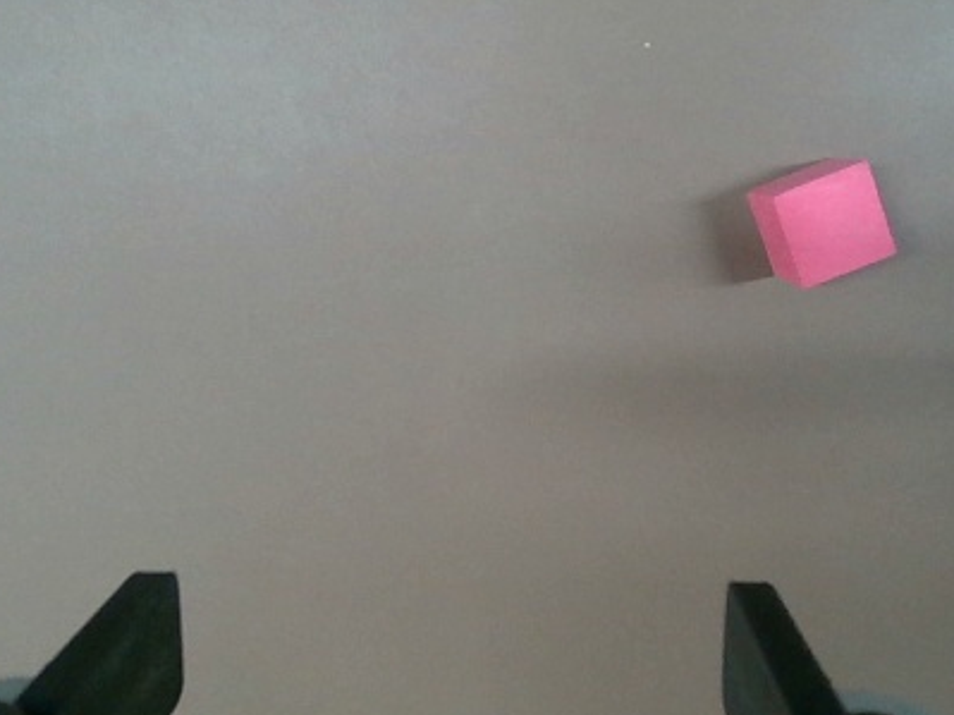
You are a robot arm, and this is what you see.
**Question:** On which side, left or right, of the fingers is the pink cube located at (821, 223)?
**Answer:** Right.

**Question:** If I'm looking through this camera, how far away is the pink cube located at (821, 223)?
**Answer:** 21.5 inches.

**Question:** End effector frame, image vertical: up or down toward the pink cube located at (821, 223)?
**Answer:** Up.

